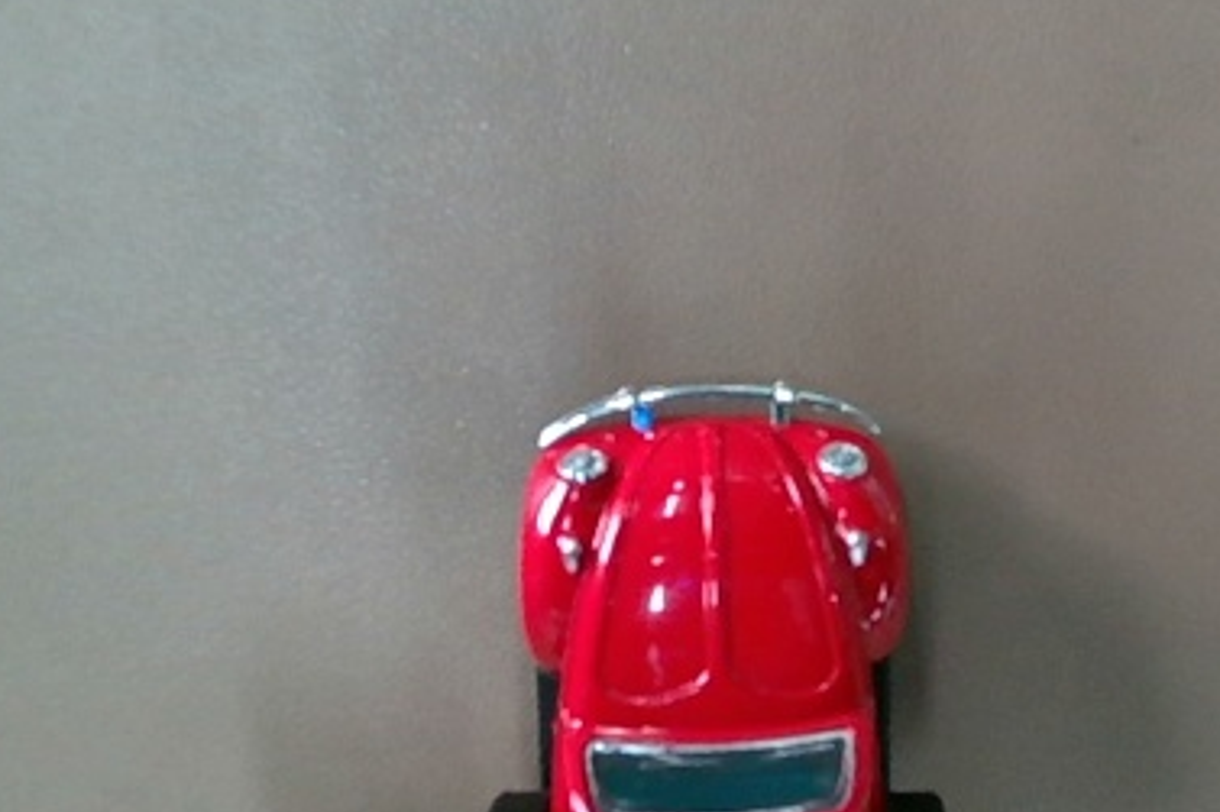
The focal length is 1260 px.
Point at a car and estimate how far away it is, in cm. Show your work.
Position in the image: (713, 525)
Opposite edges: (545, 766), (881, 766)
Size in the image = 881 - 545 = 336 px
Actual size ≈ 3.5 cm
Distance = focal length · actual size / size in the image = 1260 · 3.5 / 336 = 13.1 cm
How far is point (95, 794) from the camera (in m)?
0.159
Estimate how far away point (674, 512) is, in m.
0.132
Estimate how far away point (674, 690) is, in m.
0.128
